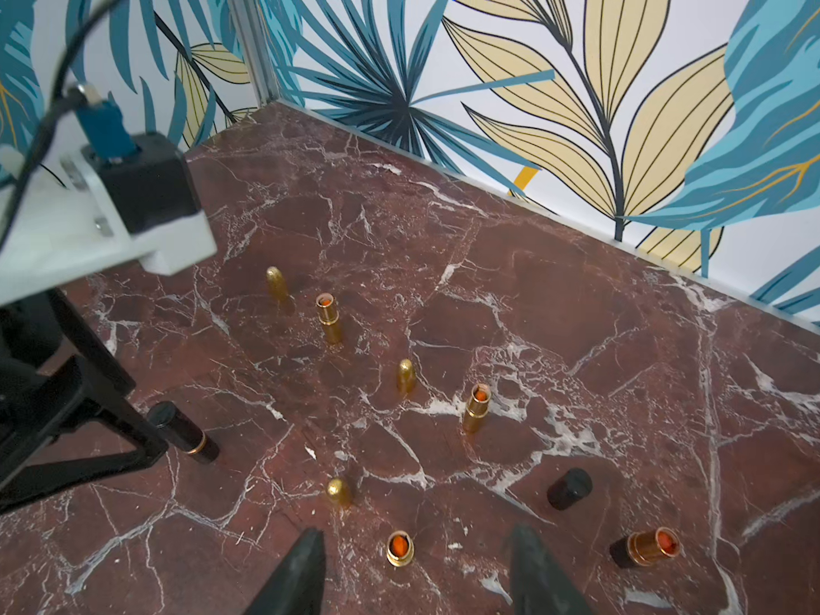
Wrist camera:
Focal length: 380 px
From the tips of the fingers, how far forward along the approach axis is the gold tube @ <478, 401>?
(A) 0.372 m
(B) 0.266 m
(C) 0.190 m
C
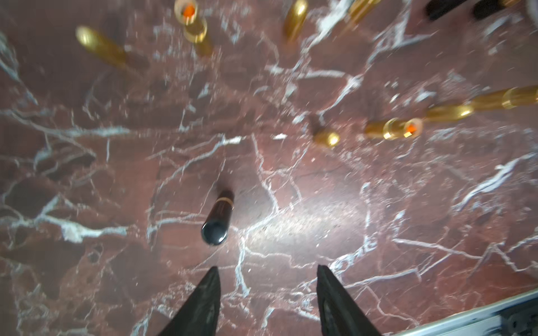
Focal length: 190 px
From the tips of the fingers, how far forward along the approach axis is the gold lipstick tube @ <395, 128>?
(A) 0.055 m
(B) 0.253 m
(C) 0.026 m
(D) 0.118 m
D
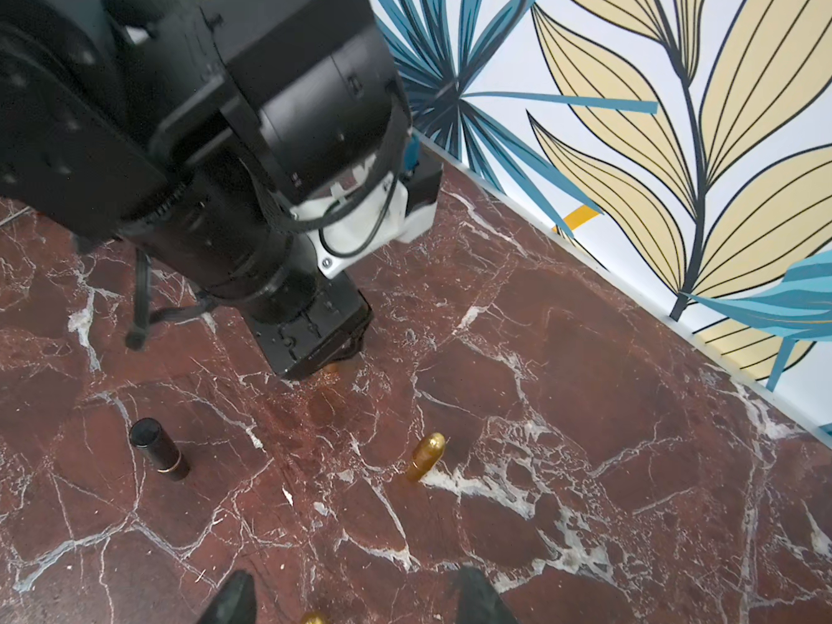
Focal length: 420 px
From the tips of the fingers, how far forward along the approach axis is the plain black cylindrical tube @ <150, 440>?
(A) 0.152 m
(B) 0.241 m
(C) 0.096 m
A
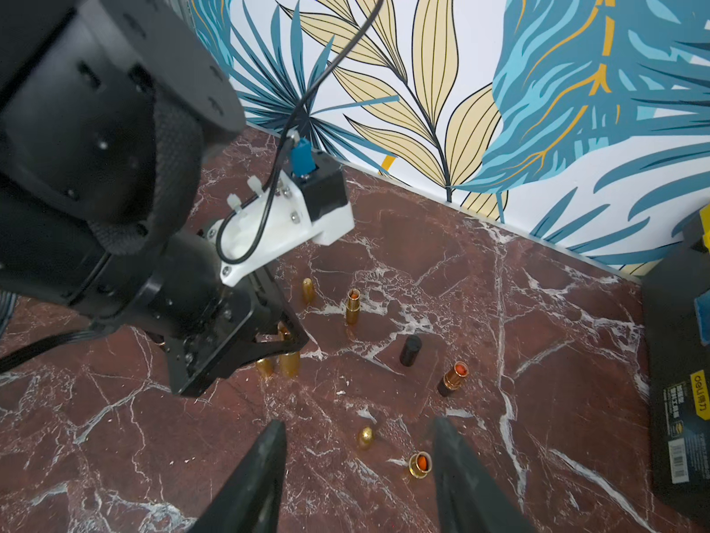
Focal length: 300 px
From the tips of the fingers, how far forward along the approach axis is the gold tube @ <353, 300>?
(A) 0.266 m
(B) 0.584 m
A
